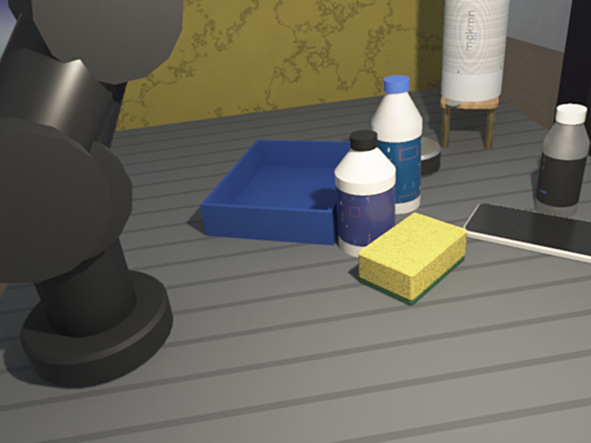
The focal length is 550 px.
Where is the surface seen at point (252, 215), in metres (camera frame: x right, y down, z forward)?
(-0.052, -0.007, 0.667)

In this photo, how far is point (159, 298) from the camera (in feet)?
1.765

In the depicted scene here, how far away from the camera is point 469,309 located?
0.534 meters

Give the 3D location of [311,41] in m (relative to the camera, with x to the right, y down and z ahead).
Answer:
(0.033, -0.365, 1.107)

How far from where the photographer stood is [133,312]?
0.522 meters

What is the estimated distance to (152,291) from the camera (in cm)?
54.9

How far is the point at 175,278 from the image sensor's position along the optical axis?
0.627 m

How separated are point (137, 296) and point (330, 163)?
397 millimetres

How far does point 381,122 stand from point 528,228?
212mm

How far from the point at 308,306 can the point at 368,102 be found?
64.9 cm

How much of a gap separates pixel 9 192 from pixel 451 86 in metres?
0.654

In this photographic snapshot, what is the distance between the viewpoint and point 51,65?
0.378 metres

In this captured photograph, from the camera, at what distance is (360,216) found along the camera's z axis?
1.973 ft

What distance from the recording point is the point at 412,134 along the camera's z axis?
2.156 feet

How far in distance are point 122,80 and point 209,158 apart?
20.46 inches

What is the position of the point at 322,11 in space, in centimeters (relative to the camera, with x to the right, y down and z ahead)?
(5.3, -41.5, 108.2)

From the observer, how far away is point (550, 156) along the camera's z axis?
0.636m
